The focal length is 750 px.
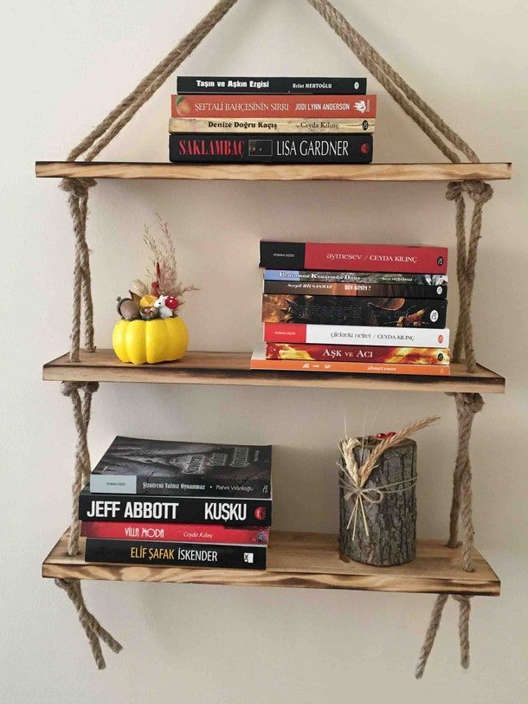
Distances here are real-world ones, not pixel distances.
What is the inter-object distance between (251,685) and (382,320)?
0.76 meters

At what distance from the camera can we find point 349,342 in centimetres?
119

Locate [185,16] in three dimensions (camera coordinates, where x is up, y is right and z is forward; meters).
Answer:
(0.60, -0.14, 1.31)

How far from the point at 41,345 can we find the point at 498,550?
36.3 inches

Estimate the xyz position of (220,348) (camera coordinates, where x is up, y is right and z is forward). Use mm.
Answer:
(7, -80, 1375)

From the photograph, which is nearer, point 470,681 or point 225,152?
point 225,152

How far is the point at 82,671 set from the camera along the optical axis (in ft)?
4.78

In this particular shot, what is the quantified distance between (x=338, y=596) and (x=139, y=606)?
38 centimetres

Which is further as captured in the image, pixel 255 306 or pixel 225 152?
pixel 255 306

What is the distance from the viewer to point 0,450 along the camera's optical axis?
1421 mm

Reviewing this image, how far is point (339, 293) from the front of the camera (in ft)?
3.91

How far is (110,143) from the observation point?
134 cm

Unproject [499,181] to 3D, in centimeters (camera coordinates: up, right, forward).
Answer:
(30, 42, 133)

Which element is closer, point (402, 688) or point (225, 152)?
point (225, 152)

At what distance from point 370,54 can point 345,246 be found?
328 mm

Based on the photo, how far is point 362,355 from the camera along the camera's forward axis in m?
1.19

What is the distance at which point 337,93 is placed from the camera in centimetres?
114

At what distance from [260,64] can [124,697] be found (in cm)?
121

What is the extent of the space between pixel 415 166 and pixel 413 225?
0.72ft

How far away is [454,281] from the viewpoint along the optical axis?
1351 millimetres

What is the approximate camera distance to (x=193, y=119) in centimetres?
116
